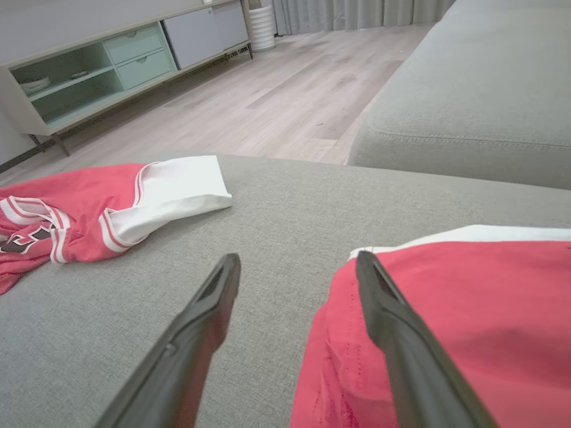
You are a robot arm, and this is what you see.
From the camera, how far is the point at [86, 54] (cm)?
I'd say 189.3 centimetres.
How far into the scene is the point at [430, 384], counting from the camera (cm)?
5.7 centimetres, roughly.
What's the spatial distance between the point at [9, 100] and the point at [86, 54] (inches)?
Somewhere around 21.4 inches.
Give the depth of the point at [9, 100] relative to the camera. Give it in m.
1.593 metres from the camera.
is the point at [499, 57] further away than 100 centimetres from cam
no
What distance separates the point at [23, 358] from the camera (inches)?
9.0 inches.
